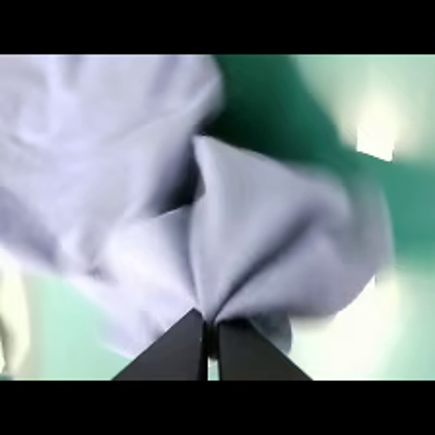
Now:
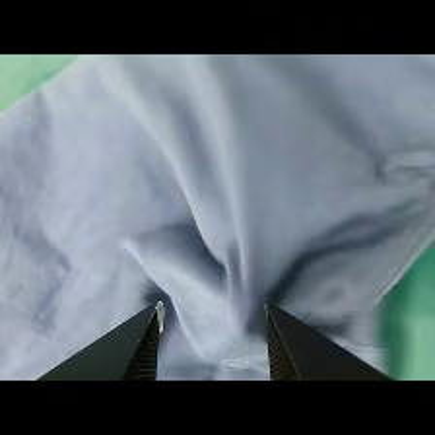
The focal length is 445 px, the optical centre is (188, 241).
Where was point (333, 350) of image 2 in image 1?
on the gripper
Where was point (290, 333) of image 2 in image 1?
on the gripper
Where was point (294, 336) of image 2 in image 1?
on the gripper
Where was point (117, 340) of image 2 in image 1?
on the gripper
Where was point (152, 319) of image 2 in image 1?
on the gripper
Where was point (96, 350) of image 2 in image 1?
on the gripper
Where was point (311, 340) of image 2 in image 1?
on the gripper
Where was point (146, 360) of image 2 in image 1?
on the gripper
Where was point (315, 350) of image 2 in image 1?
on the gripper
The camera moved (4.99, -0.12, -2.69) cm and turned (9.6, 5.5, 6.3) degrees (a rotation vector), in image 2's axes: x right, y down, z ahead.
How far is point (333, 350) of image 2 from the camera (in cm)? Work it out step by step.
In image 1: it moves with the camera, so can't triangulate
Depth by eye: about 12.2 cm
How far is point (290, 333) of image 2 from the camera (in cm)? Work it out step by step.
In image 1: it moves with the camera, so can't triangulate
Depth by eye: about 13.6 cm
